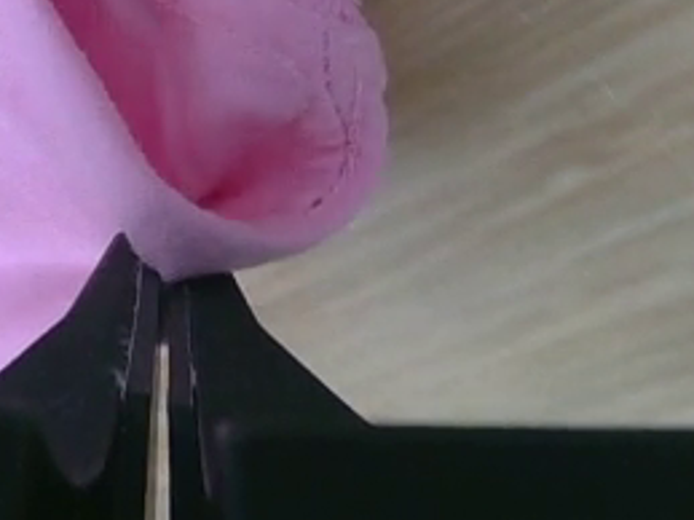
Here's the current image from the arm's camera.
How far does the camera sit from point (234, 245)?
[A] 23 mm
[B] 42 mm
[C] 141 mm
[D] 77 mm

C

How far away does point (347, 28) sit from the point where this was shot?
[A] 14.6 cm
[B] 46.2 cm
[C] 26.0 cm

A

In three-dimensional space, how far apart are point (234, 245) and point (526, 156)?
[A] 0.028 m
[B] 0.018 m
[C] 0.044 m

C

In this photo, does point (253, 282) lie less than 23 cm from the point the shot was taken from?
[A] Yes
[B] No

A

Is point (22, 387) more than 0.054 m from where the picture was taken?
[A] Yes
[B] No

A

